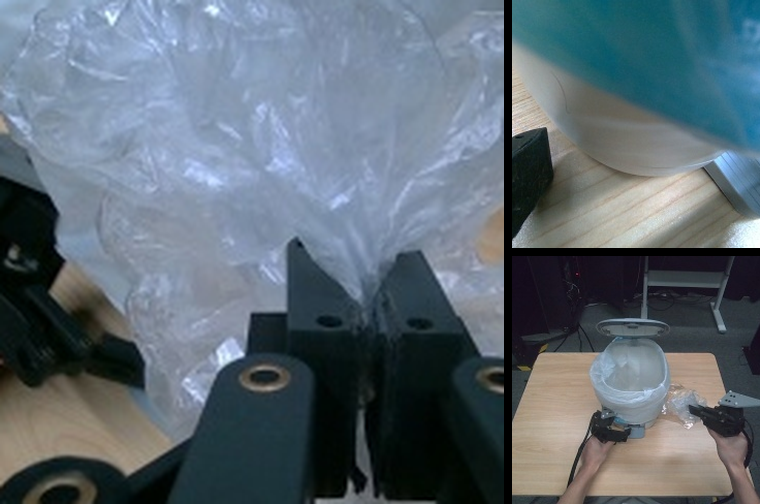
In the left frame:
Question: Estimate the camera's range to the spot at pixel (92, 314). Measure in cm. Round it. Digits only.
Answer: 41

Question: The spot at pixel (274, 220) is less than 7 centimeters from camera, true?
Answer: No

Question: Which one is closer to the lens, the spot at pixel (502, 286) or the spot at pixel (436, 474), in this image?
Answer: spot at pixel (436, 474)

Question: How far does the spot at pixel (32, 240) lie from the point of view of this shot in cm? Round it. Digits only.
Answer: 31

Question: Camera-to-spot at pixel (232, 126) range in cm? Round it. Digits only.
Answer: 12

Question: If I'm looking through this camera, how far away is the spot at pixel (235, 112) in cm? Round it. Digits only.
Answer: 12

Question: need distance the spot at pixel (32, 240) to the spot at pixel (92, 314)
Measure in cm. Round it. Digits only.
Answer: 11

